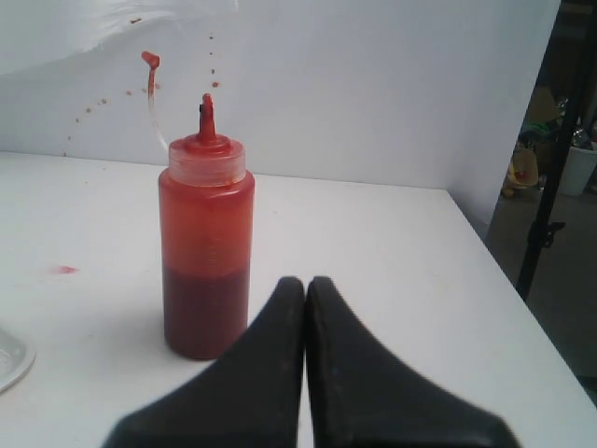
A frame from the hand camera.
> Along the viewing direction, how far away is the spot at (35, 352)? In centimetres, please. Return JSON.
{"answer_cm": 37.1}
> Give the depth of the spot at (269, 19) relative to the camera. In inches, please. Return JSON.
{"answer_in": 24.7}
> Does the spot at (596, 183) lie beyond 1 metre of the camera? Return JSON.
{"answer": true}
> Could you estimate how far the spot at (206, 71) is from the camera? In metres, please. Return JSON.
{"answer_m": 0.667}
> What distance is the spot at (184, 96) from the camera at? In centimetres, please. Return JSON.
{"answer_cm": 68.7}
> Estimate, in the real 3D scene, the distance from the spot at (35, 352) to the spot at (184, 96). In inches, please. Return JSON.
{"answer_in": 16.7}
